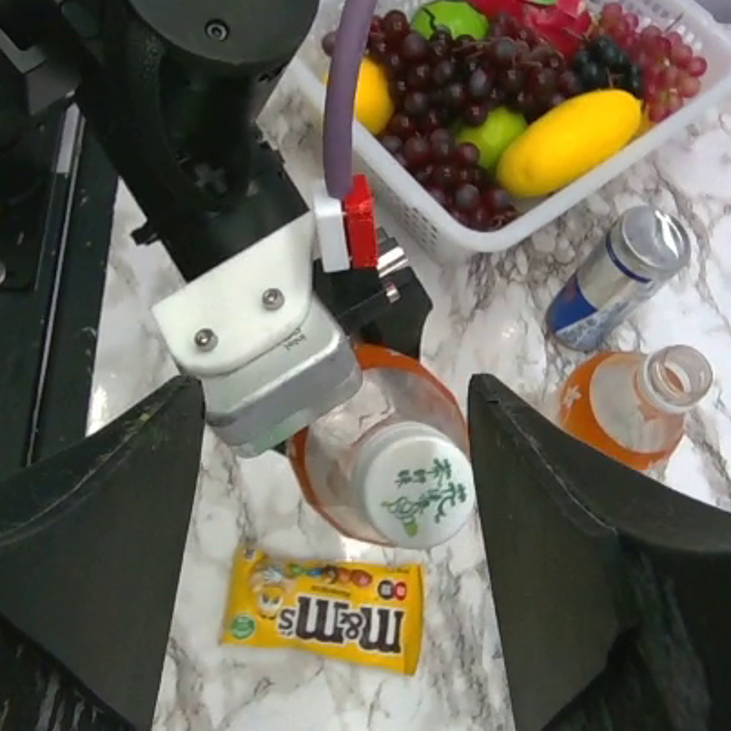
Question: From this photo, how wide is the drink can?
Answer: 49 mm.

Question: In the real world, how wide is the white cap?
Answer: 32 mm.

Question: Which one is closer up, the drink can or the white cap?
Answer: The white cap.

